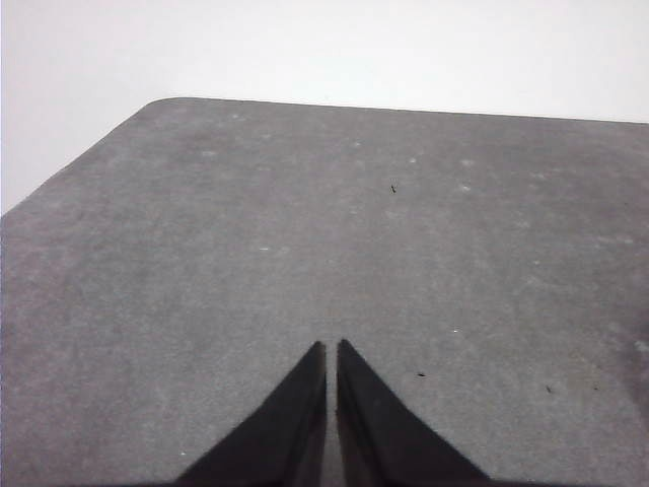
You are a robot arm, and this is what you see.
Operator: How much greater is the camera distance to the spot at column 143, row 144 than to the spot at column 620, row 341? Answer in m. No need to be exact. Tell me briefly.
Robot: Around 0.25 m deeper.
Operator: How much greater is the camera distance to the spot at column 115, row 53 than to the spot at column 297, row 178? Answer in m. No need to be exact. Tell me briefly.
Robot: Around 0.18 m deeper.
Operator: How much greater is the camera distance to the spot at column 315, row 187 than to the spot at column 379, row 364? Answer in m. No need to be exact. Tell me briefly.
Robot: Around 0.20 m deeper.
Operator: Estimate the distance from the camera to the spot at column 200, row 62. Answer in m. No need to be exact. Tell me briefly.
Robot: Close to 0.68 m.
